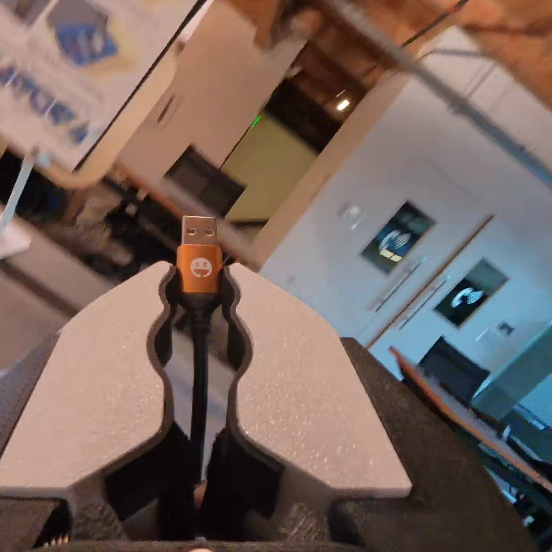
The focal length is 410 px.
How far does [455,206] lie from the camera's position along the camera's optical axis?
502.7 centimetres

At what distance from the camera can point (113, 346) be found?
85 millimetres

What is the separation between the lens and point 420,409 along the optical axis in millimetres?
83

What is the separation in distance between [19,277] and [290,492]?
566 millimetres

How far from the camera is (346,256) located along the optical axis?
502.8cm

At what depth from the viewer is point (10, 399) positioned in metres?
0.069

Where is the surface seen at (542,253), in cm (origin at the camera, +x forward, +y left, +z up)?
(525.5, -286.9, 20.9)

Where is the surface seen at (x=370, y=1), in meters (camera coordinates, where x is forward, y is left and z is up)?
(4.991, -0.954, 3.009)

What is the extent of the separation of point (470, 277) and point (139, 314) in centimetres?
557.1

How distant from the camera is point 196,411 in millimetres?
132

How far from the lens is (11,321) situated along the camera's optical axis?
1.377 ft

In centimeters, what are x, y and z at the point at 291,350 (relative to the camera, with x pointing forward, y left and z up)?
(9.2, -0.2, -1.7)

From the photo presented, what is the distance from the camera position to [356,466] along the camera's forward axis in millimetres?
69

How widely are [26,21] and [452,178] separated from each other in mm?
5010

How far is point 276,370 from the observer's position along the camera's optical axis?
8.6 cm
